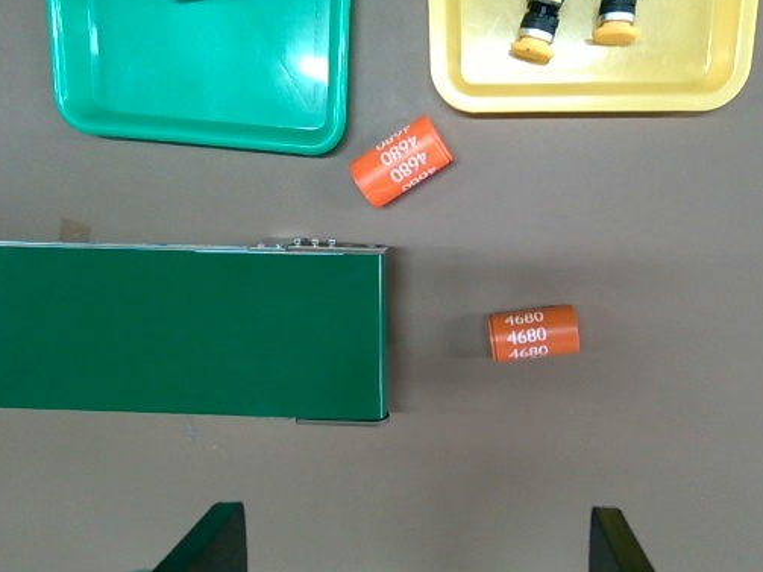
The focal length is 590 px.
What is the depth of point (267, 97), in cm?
52.1
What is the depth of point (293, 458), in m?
0.611
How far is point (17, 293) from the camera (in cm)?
49.8
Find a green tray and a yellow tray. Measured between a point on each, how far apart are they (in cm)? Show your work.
Green tray: at (240, 69), depth ≈ 51.5 cm
Yellow tray: at (689, 62), depth ≈ 50.4 cm
Offset in the image plane ≈ 39.2 cm
Depth offset = 51.5 − 50.4 = 1.1 cm
Straight-line distance = √(offset in the image plane² + depth offset²) = √(39.2² + 1.1²) = 39.2 cm
